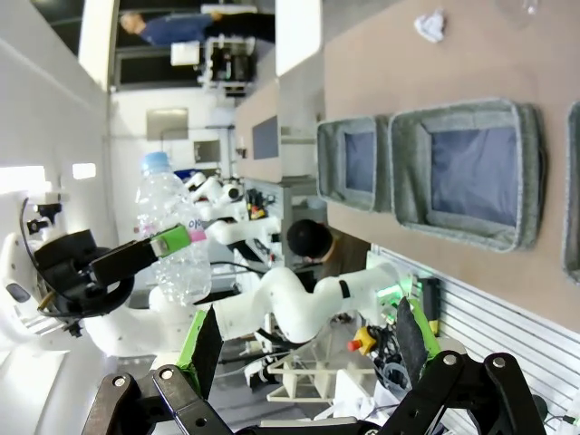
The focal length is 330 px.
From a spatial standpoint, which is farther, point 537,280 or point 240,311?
point 240,311

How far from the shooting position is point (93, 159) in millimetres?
4386

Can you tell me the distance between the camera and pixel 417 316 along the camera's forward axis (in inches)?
4.75

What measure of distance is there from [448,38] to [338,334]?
225.6 centimetres

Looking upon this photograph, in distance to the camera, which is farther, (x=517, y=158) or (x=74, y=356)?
(x=74, y=356)

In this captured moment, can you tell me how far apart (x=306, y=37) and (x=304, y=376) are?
7.657 feet

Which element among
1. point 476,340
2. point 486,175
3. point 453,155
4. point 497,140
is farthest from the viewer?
point 476,340

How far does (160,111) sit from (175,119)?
315mm

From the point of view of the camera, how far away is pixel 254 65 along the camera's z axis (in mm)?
4943

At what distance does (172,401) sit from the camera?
8.7 centimetres

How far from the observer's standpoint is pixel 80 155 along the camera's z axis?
371.4 centimetres

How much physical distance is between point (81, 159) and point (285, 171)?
3.35m

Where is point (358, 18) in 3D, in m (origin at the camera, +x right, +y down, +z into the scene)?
(0.509, -1.527, 2.074)

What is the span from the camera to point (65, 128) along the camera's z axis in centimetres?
311.7

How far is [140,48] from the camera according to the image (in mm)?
5169

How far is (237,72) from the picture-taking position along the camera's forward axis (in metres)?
4.84

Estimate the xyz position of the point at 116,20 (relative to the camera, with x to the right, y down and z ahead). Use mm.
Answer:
(-3137, -3752, 4635)

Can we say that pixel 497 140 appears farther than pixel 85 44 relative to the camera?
No

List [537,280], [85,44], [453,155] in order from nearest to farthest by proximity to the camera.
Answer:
1. [537,280]
2. [453,155]
3. [85,44]

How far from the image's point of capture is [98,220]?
14.501 feet

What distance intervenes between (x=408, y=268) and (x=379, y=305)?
14.1 cm

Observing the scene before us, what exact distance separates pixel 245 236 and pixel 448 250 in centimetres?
149.9

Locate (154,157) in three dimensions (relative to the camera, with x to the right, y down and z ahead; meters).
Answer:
(-0.143, -0.074, 0.329)
